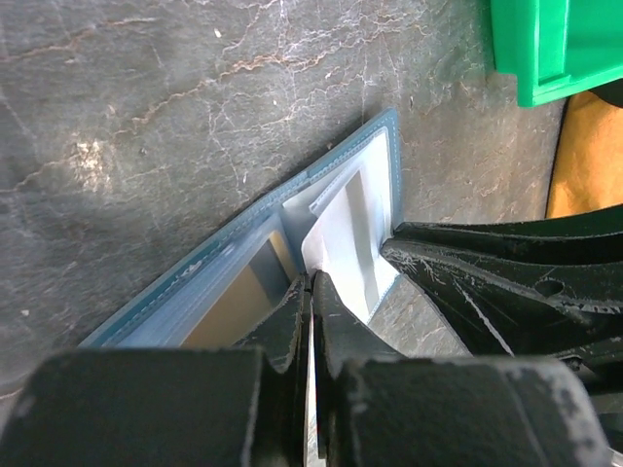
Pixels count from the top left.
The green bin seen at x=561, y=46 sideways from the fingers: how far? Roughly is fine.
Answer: 14 cm right
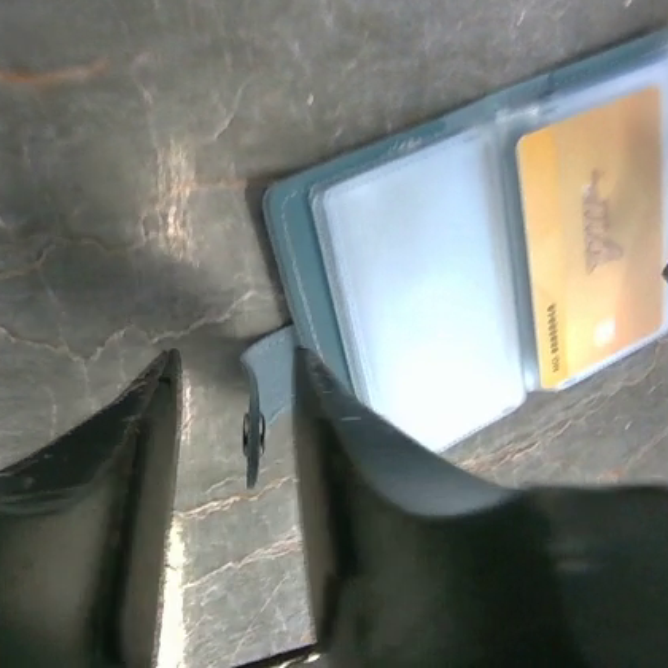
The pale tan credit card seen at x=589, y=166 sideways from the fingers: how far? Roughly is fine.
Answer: 11 cm right
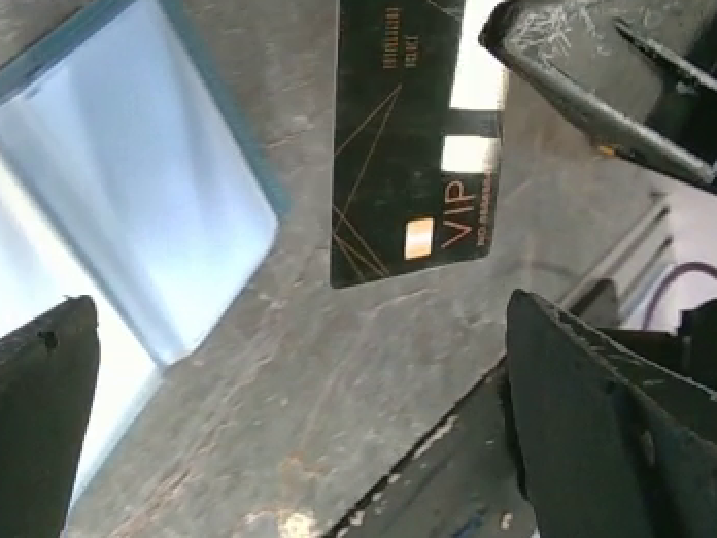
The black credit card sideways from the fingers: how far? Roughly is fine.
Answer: 3 cm right
